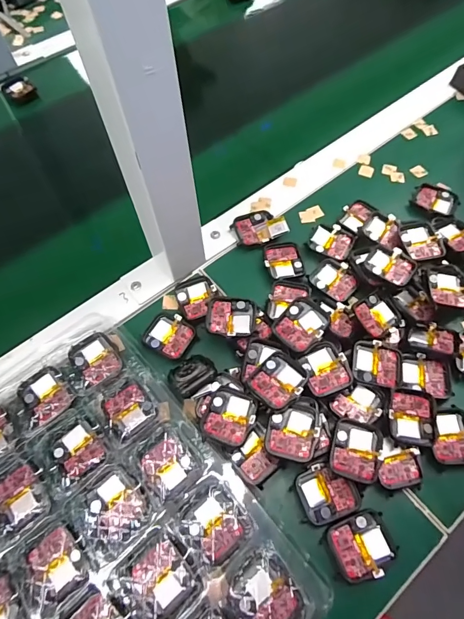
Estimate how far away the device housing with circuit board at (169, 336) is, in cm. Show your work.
Edge pixels: (151, 322), (189, 349)
True size: about 4.2 cm
Size in the image = sqrt((189 - 151)^2 + (349 - 322)^2) = 47 px
Focal length: about 380 px
Distance from the camera = focal length * true size / size in the image = 380 * 4.2 / 47 = 34.0 cm
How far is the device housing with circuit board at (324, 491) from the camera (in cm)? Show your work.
Edge pixels: (314, 464), (340, 519)
True size: about 4.5 cm
Size in the image = sqrt((340 - 314)^2 + (519 - 464)^2) = 61 px
Distance from the camera = focal length * true size / size in the image = 380 * 4.5 / 61 = 28.0 cm
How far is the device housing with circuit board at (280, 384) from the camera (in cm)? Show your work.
Edge pixels: (258, 399), (297, 362)
True size: about 4.2 cm
Size in the image = sqrt((297 - 258)^2 + (399 - 362)^2) = 54 px
Distance from the camera = focal length * true size / size in the image = 380 * 4.2 / 54 = 29.6 cm
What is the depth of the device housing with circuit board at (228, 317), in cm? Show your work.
Edge pixels: (206, 317), (256, 317)
True size: about 4.4 cm
Size in the image = 256 - 206 = 50 px
Distance from the camera = focal length * true size / size in the image = 380 * 4.4 / 50 = 33.4 cm
